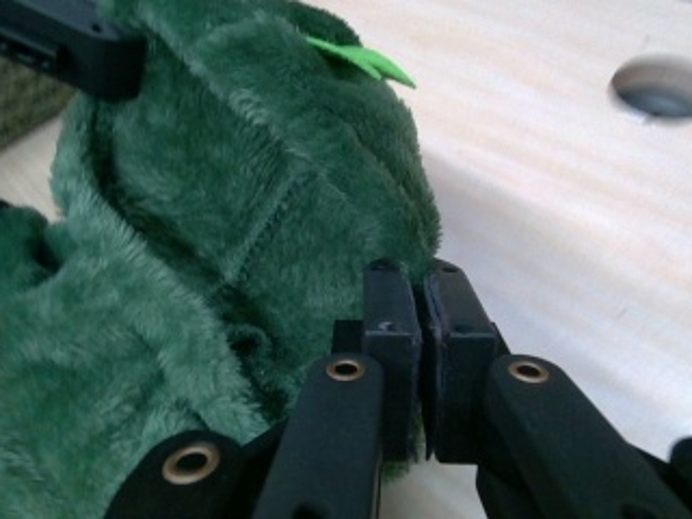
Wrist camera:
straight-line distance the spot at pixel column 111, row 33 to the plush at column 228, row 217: 48 millimetres
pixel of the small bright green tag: column 360, row 61
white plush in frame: NO
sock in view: NO
